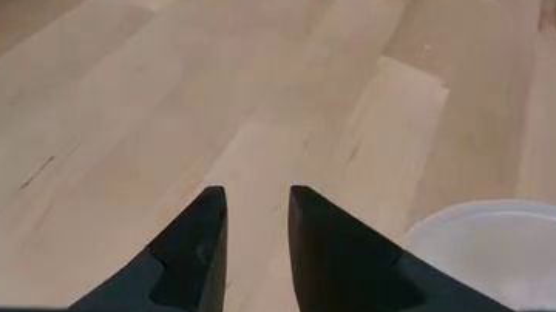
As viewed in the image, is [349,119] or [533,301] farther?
[349,119]

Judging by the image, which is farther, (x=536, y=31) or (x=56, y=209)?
(x=536, y=31)

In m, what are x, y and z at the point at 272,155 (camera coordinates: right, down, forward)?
(-0.004, -0.001, 0.262)

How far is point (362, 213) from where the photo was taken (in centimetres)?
25.1

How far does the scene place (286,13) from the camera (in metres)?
0.351

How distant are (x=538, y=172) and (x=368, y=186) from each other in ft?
0.339

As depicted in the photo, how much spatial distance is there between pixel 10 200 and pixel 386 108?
0.212m

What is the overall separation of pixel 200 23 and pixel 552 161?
0.224m

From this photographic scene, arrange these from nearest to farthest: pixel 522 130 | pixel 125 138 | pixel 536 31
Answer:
pixel 125 138
pixel 522 130
pixel 536 31

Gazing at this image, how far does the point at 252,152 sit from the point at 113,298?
0.202m

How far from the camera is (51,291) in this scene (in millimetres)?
189

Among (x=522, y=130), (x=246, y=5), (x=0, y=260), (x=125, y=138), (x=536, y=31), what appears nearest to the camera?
(x=0, y=260)

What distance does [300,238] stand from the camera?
9.5 cm

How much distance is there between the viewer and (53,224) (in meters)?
0.207

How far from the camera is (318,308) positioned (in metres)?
0.088

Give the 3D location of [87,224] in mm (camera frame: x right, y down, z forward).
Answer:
(-83, 30, 211)

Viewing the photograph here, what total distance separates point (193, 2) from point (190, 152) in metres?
0.136

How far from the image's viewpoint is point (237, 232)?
0.227 m

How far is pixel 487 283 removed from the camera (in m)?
0.214

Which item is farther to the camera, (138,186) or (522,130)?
(522,130)

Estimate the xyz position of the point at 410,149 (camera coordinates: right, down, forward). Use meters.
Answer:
(0.071, -0.004, 0.288)

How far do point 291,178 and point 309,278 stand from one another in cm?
16.4

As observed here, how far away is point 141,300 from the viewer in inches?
2.34
